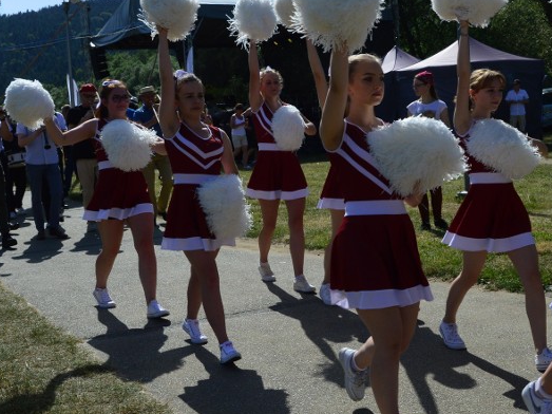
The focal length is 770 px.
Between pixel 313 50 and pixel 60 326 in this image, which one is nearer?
pixel 313 50

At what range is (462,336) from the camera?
541 cm

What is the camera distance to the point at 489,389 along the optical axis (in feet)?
14.5

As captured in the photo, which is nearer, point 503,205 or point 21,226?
point 503,205

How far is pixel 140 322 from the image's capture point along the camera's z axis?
6.37 meters

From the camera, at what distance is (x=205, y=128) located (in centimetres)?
532

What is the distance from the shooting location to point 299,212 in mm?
6985

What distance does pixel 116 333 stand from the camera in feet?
20.1

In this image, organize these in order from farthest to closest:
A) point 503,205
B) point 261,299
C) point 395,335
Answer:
point 261,299 → point 503,205 → point 395,335

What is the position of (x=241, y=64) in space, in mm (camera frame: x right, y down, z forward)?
(-1437, -5872, 31811)

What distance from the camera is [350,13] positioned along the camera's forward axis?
11.2 feet

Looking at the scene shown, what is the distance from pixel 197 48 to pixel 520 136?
2527cm

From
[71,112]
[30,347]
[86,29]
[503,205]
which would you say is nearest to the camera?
[503,205]

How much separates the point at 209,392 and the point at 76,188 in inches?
590

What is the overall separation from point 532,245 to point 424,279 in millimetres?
1233

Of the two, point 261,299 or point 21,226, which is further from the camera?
point 21,226

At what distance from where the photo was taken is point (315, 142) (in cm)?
2689

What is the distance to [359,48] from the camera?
3.66 m

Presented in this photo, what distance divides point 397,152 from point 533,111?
20933 millimetres

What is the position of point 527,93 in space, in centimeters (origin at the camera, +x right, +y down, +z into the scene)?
(740, -334, 2242)

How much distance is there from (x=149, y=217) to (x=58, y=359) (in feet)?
4.83

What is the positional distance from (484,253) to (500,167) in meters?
0.56

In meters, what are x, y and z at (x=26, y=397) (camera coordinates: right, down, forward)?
(-1.48, 1.13, 4.67)
